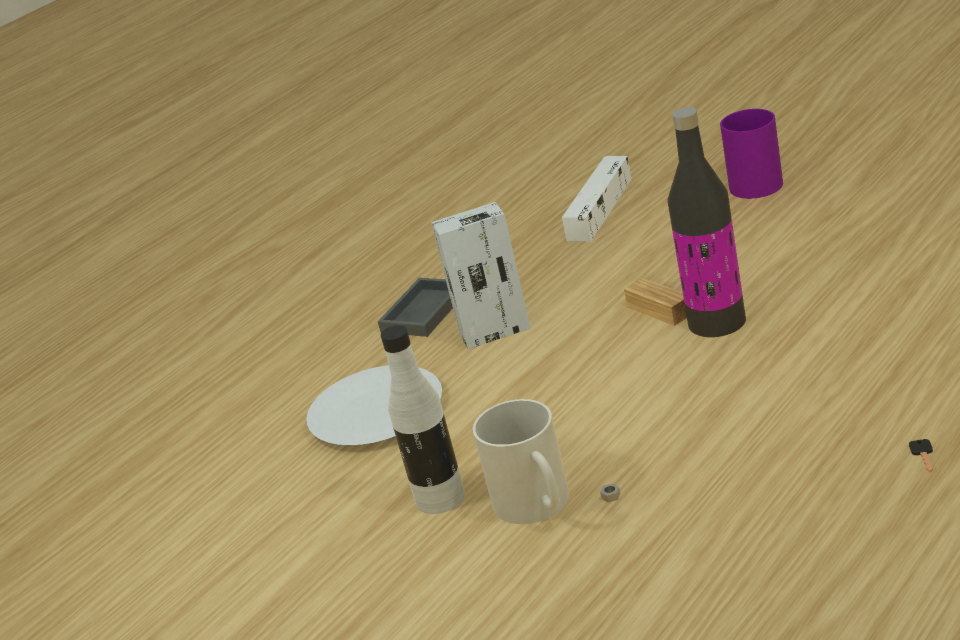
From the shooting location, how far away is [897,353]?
1818 millimetres

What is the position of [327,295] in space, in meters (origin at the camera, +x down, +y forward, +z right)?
(-0.037, 2.268, -0.231)

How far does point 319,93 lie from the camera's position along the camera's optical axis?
304.2 centimetres

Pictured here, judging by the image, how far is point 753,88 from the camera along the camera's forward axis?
2.599m

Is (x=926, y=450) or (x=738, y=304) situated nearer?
(x=926, y=450)

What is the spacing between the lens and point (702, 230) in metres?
1.859

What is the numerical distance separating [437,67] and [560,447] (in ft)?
4.620

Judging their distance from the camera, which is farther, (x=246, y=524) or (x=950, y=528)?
(x=246, y=524)

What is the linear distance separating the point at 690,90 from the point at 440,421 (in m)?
1.168

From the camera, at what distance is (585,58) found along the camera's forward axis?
2894 millimetres

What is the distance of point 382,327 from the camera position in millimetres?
2126

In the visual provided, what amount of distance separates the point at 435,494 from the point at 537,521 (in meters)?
0.125

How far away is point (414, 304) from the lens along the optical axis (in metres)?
2.179

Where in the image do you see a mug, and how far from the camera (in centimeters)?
(751,153), 220.7 centimeters

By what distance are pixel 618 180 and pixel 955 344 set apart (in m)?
0.683

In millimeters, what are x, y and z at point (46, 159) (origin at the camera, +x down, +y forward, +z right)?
(-327, 3049, -883)

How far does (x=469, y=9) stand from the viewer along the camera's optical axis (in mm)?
3302

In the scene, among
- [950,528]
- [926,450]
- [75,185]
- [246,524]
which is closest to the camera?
[950,528]
